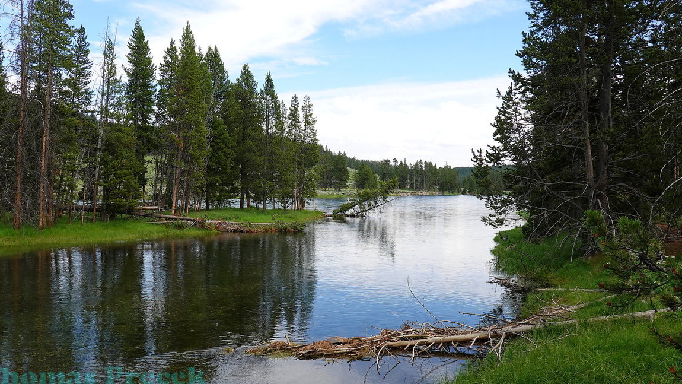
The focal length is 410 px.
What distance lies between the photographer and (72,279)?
18997 mm

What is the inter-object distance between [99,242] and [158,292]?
667 inches

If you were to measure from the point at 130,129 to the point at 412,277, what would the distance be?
2961 cm

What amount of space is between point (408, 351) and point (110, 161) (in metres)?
33.7

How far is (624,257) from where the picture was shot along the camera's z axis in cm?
408

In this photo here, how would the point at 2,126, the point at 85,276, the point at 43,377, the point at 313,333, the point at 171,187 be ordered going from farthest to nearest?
the point at 171,187 > the point at 2,126 > the point at 85,276 > the point at 313,333 > the point at 43,377

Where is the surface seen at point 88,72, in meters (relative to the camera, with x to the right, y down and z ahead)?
(-23.67, -11.18, 37.70)

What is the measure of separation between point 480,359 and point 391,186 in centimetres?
4199

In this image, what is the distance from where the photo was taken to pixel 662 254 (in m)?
3.61

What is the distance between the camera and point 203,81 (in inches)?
1868

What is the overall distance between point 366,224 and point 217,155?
19.9m

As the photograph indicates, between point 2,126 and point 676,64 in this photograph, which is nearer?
point 676,64

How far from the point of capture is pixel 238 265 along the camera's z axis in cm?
2361

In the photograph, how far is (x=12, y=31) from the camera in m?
27.0

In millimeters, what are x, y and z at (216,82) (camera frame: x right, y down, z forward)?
(-15759, -13833, 51040)

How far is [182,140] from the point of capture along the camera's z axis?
40001 millimetres

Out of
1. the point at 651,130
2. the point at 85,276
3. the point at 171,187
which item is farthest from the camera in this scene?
the point at 171,187

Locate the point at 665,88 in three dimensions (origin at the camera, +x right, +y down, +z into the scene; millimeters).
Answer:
(12220, -3919, 15283)

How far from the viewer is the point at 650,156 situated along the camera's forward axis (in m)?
16.2

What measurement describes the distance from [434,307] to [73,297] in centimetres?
1426

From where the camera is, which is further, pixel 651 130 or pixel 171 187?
pixel 171 187

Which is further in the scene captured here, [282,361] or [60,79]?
[60,79]

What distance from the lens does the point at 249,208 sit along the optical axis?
5436 centimetres
